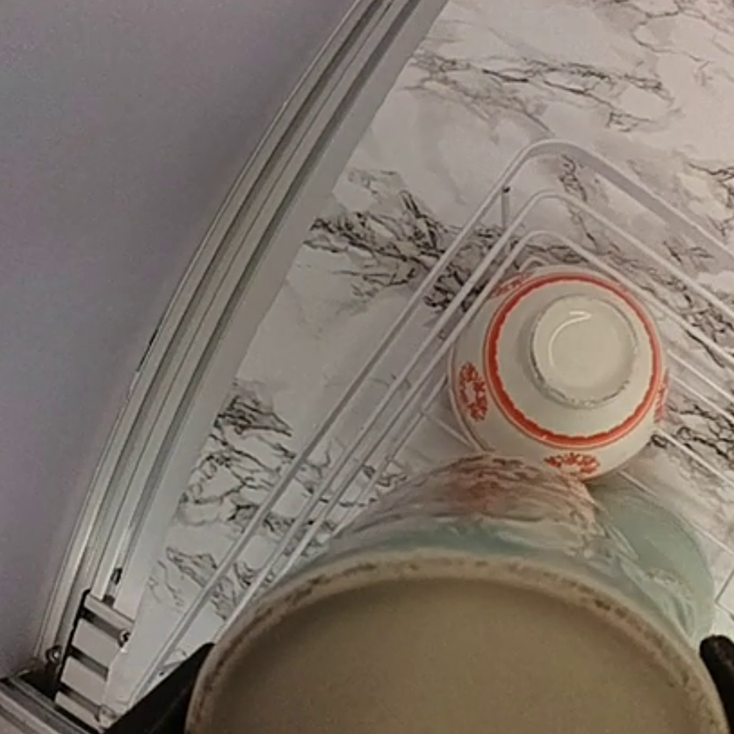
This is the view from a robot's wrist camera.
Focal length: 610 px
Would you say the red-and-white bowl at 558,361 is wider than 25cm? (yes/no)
No.
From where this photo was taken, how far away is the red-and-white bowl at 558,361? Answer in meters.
Approx. 0.251m.
